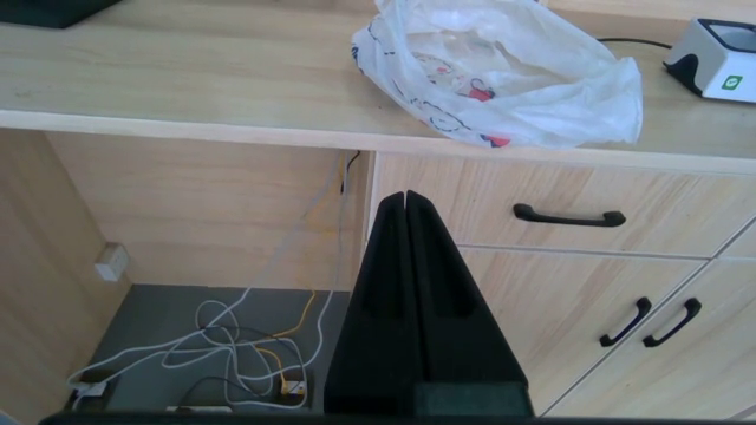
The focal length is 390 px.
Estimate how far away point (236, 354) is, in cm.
111.1
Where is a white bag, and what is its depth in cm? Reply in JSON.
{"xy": [487, 65], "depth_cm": 49.1}
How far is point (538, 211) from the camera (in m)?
0.432
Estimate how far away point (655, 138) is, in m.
0.404
